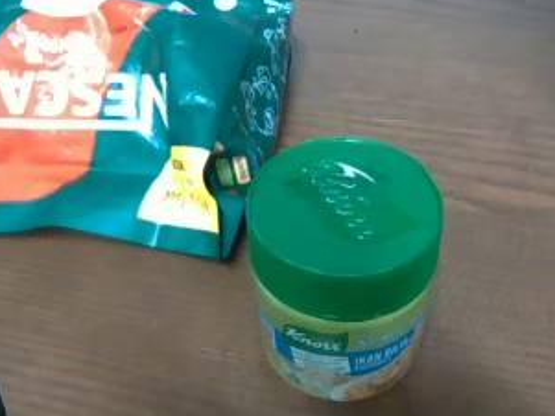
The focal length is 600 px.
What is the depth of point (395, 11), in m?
0.459
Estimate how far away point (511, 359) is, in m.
0.248
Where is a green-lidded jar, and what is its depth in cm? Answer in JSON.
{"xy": [345, 196], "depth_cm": 20.0}
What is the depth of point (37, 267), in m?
0.291
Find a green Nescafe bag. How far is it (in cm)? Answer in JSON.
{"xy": [74, 113], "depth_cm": 29.1}
